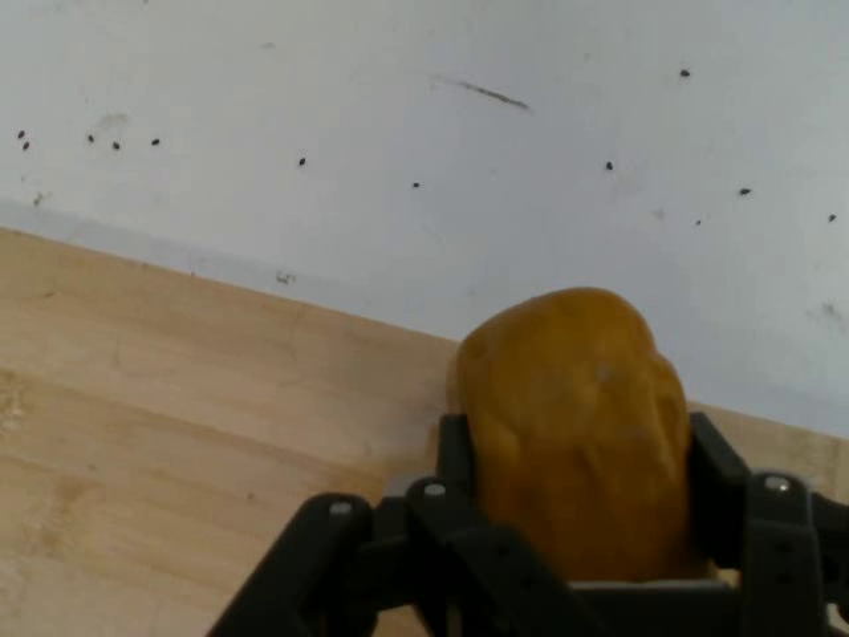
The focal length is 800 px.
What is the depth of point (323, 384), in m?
0.24
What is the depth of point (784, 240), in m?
0.27
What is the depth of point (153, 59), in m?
0.32
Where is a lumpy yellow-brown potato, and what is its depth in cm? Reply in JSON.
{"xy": [584, 413], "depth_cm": 15.8}
